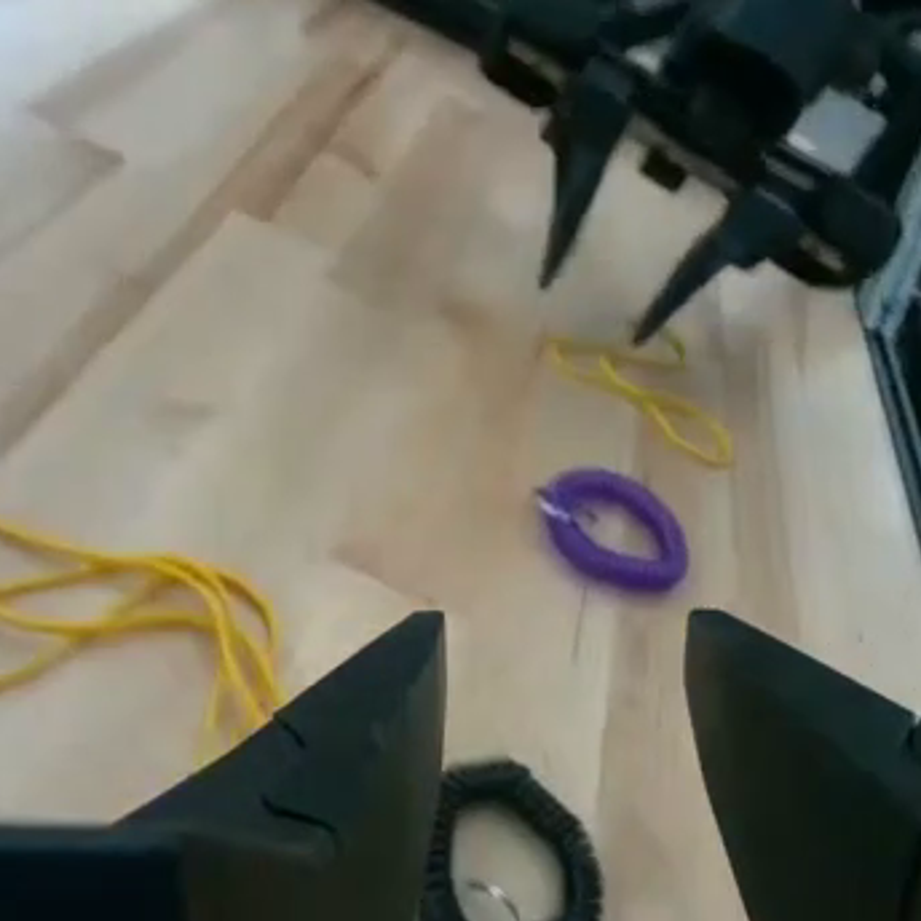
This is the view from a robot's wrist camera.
I'm wondering whether the purple coil at (590, 485) is less wide than 100 mm. Reply YES or NO.
Answer:
YES
Between the purple coil at (590, 485) and the black coil at (496, 785), how far is it?
Answer:
123 mm
Please tell me the depth of the purple coil at (590, 485) as seen from the camera.
Answer:
304 mm
Can you tell how far the black coil at (496, 785) is from the camera?
Answer:
211 mm
